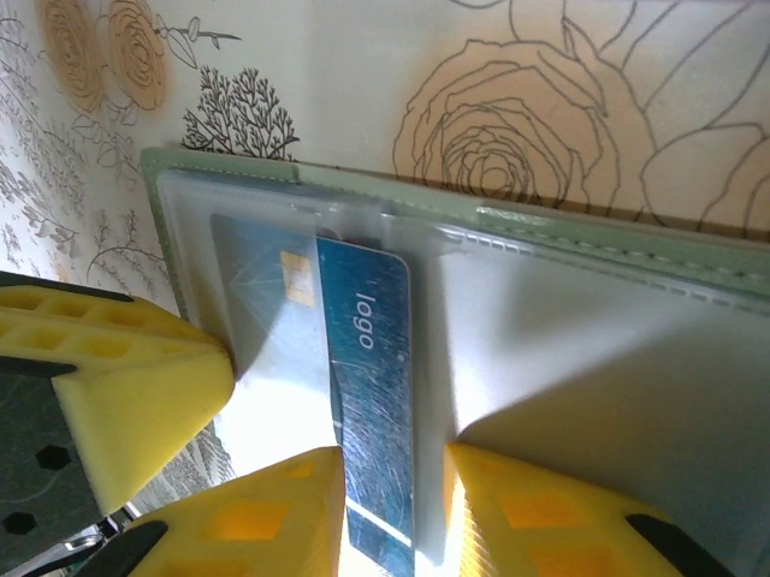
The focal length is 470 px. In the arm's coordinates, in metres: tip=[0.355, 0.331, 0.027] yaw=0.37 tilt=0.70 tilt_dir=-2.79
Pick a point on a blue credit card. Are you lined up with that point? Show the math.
Blue credit card: pixel (367, 362)
Going straight down, the gripper lands at: (411, 451)
Gap right in the image: about -0.010 m
Gap up in the image: about 0.018 m
Image right, in the arm's axes = (cos(yaw), sin(yaw)) = (cos(0.37), sin(0.37)) = (0.932, 0.362)
Image up, in the arm's axes = (-sin(yaw), cos(yaw)) = (-0.362, 0.932)
Move = gap right * image right + gap up * image up = -0.010 * (0.932, 0.362) + 0.018 * (-0.362, 0.932) = (-0.016, 0.013) m
Target = tip + move = (0.355, 0.331) + (-0.016, 0.013) = (0.339, 0.344) m
Distance to move = sqrt((-0.016)^2 + 0.013^2) = 0.021 m
Lined up (within 0.02 m)? 0.021 >= 0.02, so no
